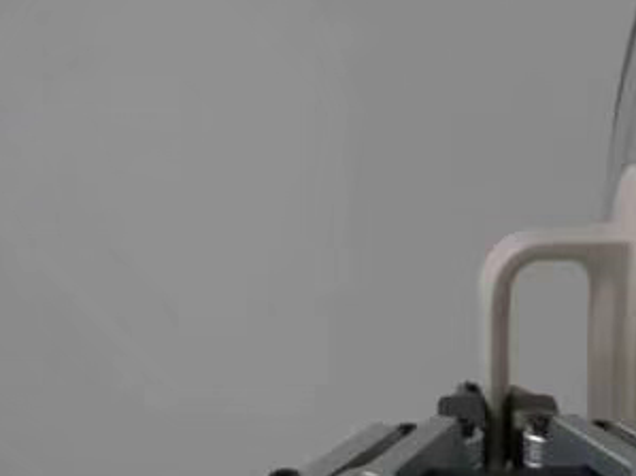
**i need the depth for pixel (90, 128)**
Maybe 21.6 in.

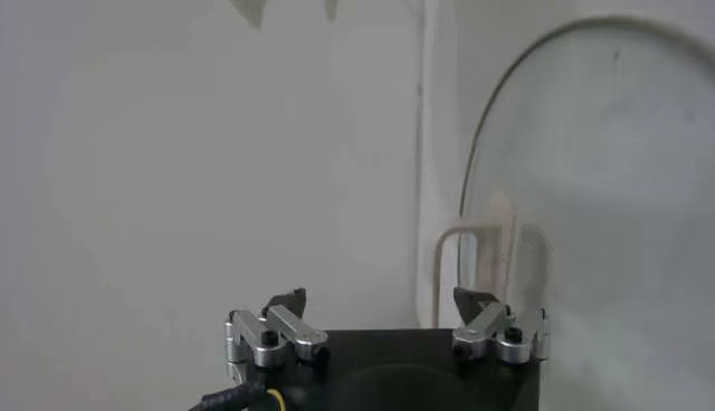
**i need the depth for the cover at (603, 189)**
Maybe 6.6 in.

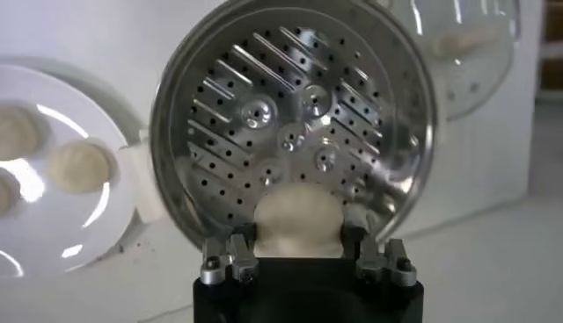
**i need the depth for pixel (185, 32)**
Maybe 16.4 in.

